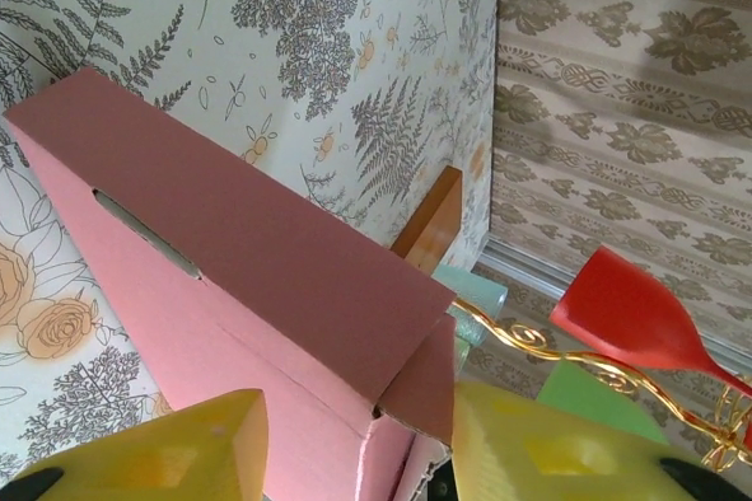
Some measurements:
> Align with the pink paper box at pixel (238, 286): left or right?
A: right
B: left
B
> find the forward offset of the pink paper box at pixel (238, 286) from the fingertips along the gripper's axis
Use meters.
0.014 metres.
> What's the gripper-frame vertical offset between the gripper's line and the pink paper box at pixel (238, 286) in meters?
Up by 0.019 metres.
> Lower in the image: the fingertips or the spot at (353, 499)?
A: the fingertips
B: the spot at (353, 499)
B
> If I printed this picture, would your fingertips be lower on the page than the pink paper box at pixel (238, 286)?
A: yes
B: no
A
